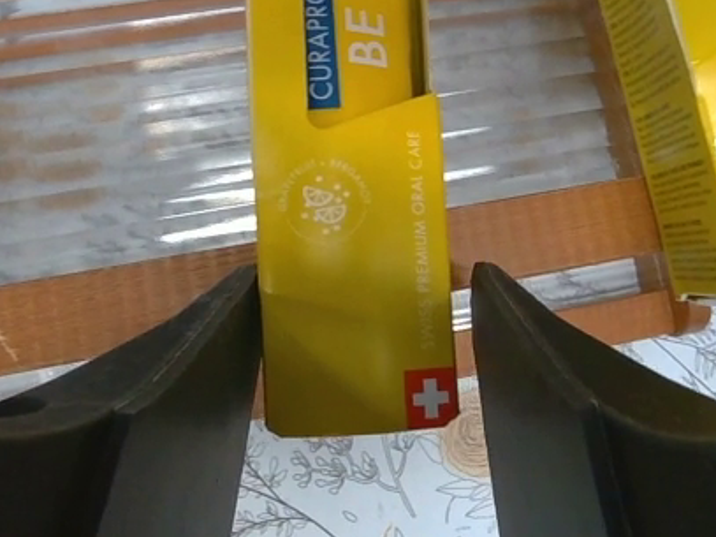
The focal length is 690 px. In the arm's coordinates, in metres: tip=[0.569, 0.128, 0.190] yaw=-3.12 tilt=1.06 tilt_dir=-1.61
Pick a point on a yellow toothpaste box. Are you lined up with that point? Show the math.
Yellow toothpaste box: pixel (347, 154)
Where the gripper would land if lowered straight down: (367, 277)
Gap right in the picture ≈ -0.005 m
Gap up in the picture ≈ 0.024 m
Picture right, in the arm's axes = (cos(yaw), sin(yaw)) = (cos(-3.12), sin(-3.12)) = (-1.000, -0.022)
Picture up, in the arm's axes = (-sin(yaw), cos(yaw)) = (0.022, -1.000)
Move = gap right × picture right + gap up × picture up = -0.005 × (-1.000, -0.022) + 0.024 × (0.022, -1.000) = (0.006, -0.024) m
Goal = tip + move = (0.569, 0.128) + (0.006, -0.024) = (0.575, 0.104) m
Distance to move = √(0.006² + (-0.024)²) = 0.025 m
Lined up (within 0.02 m)? 0.025 ≥ 0.02, so no
